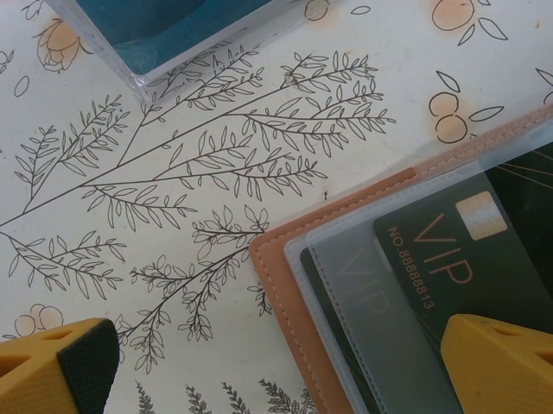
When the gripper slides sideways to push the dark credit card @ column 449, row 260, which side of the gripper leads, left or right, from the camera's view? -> right
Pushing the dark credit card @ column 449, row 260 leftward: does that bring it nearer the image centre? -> yes
